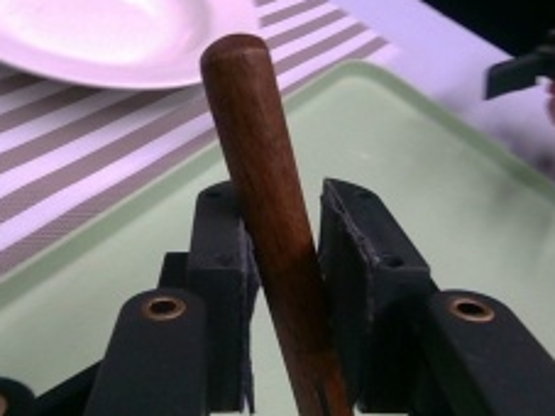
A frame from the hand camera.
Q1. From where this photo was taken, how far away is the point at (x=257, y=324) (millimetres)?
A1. 233 millimetres

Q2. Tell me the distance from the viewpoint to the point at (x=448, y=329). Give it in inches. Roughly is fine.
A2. 3 inches

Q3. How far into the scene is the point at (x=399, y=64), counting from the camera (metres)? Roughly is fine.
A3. 0.45 metres

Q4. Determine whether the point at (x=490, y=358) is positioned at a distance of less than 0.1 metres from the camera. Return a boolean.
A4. True

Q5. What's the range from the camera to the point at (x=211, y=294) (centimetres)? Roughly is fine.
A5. 8 centimetres

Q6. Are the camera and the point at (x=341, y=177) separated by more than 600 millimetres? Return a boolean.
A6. False

